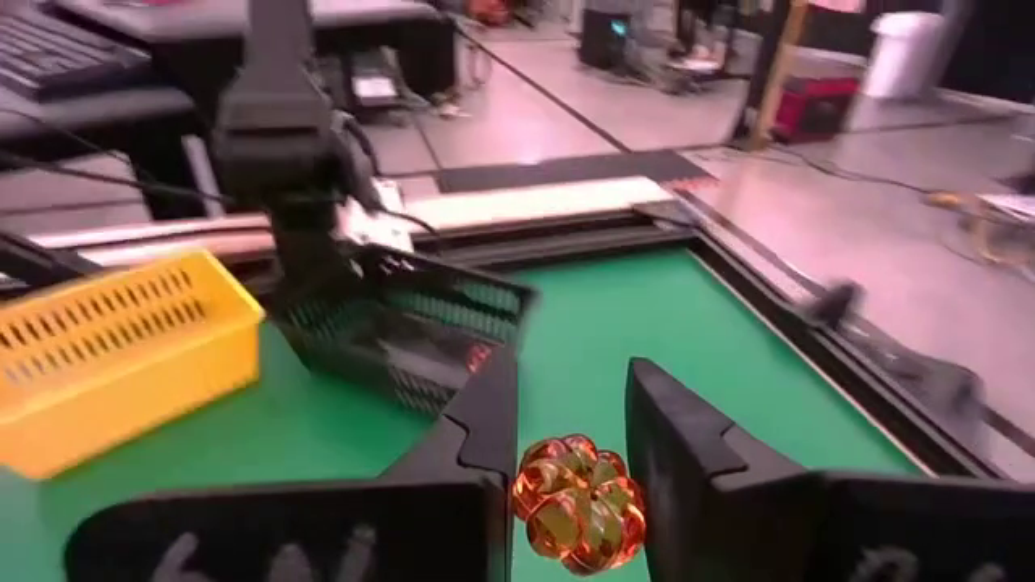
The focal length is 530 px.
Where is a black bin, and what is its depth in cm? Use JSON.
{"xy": [405, 330], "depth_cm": 41.2}
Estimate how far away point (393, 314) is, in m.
0.43
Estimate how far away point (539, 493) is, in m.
0.09
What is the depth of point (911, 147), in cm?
357.3
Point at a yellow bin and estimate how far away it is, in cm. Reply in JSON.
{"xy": [112, 350], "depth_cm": 36.8}
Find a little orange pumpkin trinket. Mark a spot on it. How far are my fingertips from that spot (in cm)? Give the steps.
Where the fingertips would meet: pixel (574, 382), depth ≈ 10.9 cm
Little orange pumpkin trinket: pixel (578, 501), depth ≈ 8.9 cm
Ahead = object depth − fingertip depth = 8.9 − 10.9 = -2.0 cm
Right of the fingertips ≈ -0.1 cm
Down from the fingertips ≈ 1.7 cm
Straight-line distance = √(ahead² + right² + down²) = √((-2.0)² + (-0.1)² + 1.7²) = 2.6 cm
